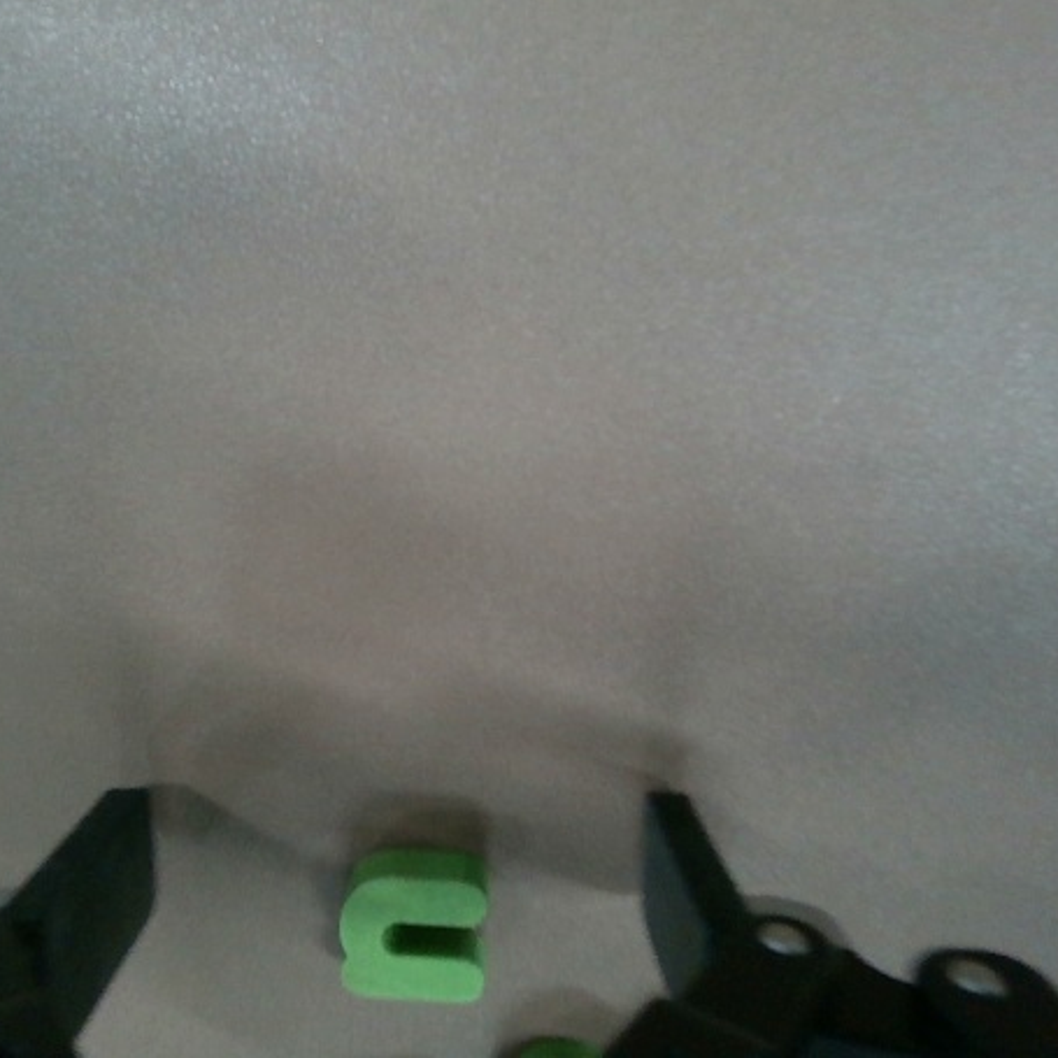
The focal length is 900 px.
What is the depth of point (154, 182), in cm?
13.1
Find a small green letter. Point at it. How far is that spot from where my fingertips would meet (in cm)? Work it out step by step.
Where the fingertips would meet: at (397, 850), depth ≈ 16.4 cm
Small green letter: at (417, 901), depth ≈ 14.5 cm
Forward = object depth - fingertip depth = 14.5 - 16.4 = -1.9 cm
Right of the fingertips ≈ 0.4 cm
Down from the fingertips ≈ 0.1 cm
Straight-line distance = sqrt(forward^2 + right^2 + down^2) = sqrt((-1.9)^2 + 0.4^2 + 0.1^2) = 1.9 cm
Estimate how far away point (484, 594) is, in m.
0.141
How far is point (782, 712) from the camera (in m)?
0.143
